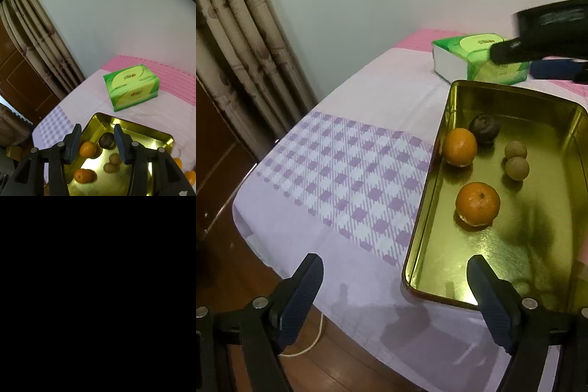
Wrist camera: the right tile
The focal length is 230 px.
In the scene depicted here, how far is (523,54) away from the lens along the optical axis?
110mm

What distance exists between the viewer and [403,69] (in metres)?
0.363

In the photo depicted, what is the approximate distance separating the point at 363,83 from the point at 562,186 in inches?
13.54

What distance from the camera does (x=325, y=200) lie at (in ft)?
0.784

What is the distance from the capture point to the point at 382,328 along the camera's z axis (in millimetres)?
164

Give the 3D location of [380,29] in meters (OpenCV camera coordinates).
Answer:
(-0.036, -0.505, 0.546)

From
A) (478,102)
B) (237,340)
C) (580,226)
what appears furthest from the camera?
(478,102)

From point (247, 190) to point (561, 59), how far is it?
395 mm

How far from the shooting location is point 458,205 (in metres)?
0.183

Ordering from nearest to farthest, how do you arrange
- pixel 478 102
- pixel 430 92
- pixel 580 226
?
pixel 580 226 < pixel 478 102 < pixel 430 92

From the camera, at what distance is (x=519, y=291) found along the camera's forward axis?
0.506ft

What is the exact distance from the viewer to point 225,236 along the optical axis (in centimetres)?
90.9

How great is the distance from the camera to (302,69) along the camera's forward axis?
91.0 centimetres

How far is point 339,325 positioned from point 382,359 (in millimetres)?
51

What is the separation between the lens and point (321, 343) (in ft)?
1.966

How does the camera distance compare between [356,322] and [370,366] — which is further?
[370,366]

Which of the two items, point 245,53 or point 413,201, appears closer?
point 413,201

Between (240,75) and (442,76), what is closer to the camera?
(442,76)

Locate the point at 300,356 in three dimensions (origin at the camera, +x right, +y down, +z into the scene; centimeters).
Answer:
(-31.4, 54.7, 58.1)

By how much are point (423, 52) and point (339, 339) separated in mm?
817

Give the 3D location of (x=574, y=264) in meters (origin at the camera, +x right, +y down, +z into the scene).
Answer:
(0.168, 0.063, 0.150)

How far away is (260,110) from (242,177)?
0.424 meters

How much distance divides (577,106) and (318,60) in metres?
0.948
